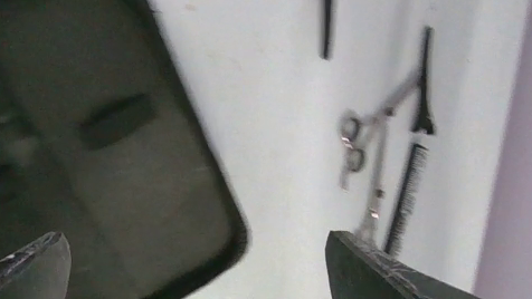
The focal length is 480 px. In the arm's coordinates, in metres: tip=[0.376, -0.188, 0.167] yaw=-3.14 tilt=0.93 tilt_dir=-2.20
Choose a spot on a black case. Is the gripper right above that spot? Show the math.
Black case: at (8, 132)
Going straight down, the gripper lands at: (32, 184)
Gap right in the picture ~ -0.010 m
Gap up in the picture ~ 0.029 m
Picture right, in the arm's axes = (cos(yaw), sin(yaw)) = (cos(-3.14), sin(-3.14)) = (-1.000, -0.002)
Picture up, in the arm's axes = (-sin(yaw), cos(yaw)) = (0.002, -1.000)
Move = gap right * picture right + gap up * picture up = -0.010 * (-1.000, -0.002) + 0.029 * (0.002, -1.000) = (0.010, -0.029) m
Goal = tip + move = (0.376, -0.188) + (0.010, -0.029) = (0.386, -0.217) m
Distance to move = sqrt(0.010**2 + (-0.029)**2) = 0.031 m
Lined up (within 0.02 m)? 0.031 >= 0.02, so no
